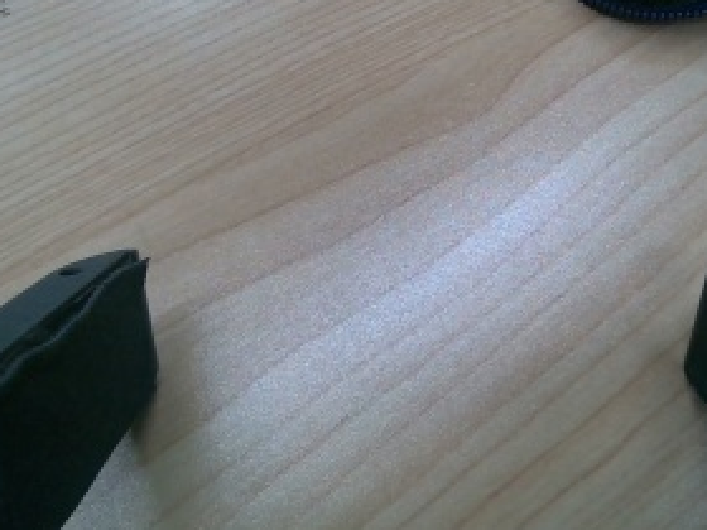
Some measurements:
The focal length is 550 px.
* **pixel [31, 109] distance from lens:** 4.8 inches
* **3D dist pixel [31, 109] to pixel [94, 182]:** 1.0 inches
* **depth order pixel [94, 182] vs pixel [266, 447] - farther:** pixel [94, 182]
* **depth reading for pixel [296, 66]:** 4.9 inches
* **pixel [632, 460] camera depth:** 3.5 inches
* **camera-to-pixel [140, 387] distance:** 3.4 inches
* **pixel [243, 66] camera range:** 4.9 inches
